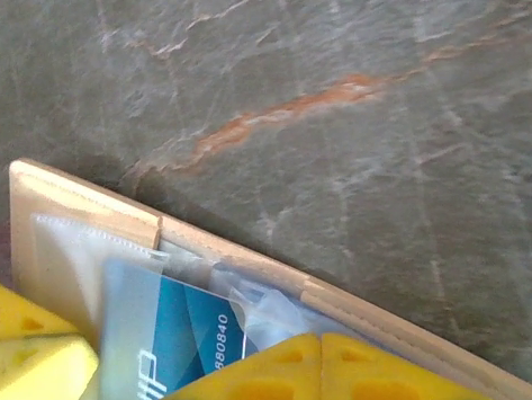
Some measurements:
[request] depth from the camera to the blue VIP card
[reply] The camera is 111 mm from the blue VIP card.
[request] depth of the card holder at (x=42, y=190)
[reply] The camera is 131 mm from the card holder at (x=42, y=190).
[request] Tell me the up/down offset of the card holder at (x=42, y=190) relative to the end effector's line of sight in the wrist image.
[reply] 15 mm up relative to the gripper axis.
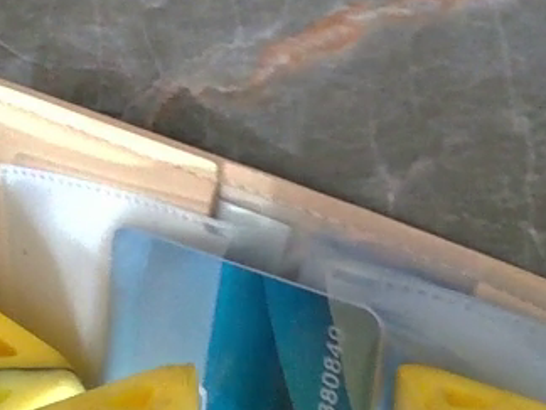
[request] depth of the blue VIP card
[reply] The camera is 98 mm from the blue VIP card.
